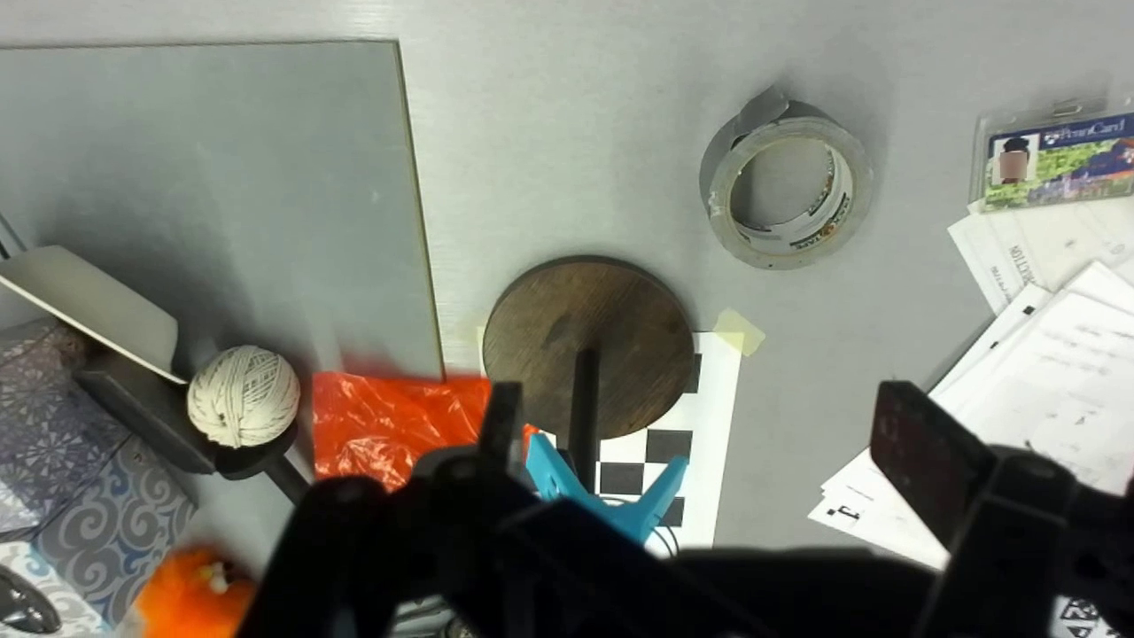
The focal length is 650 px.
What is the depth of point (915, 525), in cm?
60.8
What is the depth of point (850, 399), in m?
0.542
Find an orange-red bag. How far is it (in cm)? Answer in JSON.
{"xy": [387, 419], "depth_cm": 54.5}
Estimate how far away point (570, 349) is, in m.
0.518
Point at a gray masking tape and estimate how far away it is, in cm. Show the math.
Pixel: (777, 246)
Opposite edges: (716, 133), (847, 239)
Apparent span = √((847 - 716)² + (239 - 133)²) = 169 px
Physical span ≈ 10.7 cm
Distance = focal length × physical span / apparent span = 650 × 10.7 / 169 = 41.2 cm
